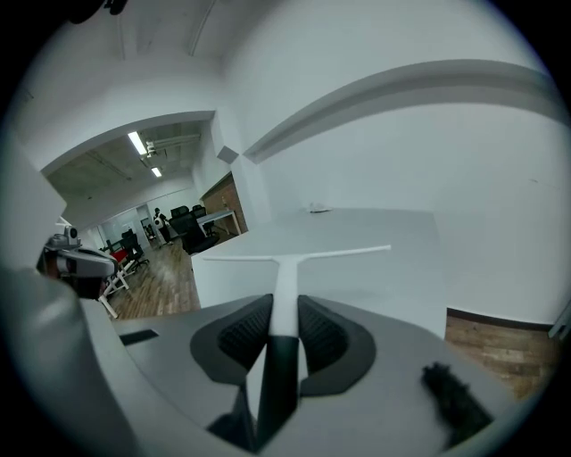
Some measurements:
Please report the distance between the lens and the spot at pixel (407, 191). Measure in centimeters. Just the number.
60.7
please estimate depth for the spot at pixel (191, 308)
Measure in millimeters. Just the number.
1247
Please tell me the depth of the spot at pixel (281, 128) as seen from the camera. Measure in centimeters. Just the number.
96.7
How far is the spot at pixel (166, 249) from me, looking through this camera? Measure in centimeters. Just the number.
389.3
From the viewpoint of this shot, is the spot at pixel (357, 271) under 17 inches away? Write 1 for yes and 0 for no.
1
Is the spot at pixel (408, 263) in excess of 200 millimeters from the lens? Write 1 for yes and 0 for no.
1
